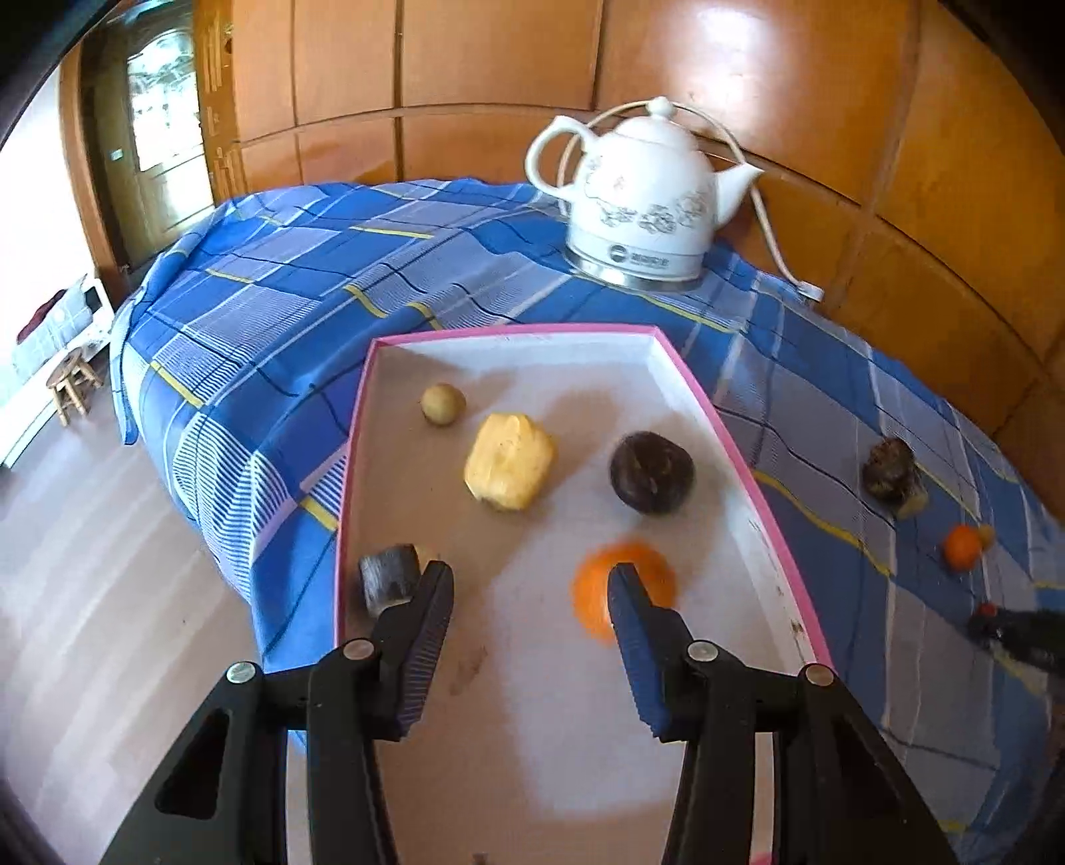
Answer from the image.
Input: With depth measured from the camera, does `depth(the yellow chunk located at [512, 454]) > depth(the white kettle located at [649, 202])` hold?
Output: no
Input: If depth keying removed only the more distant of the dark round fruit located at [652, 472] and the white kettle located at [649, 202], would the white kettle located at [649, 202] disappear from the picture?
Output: yes
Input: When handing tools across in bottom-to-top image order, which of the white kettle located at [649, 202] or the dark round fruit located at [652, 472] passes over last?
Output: the white kettle
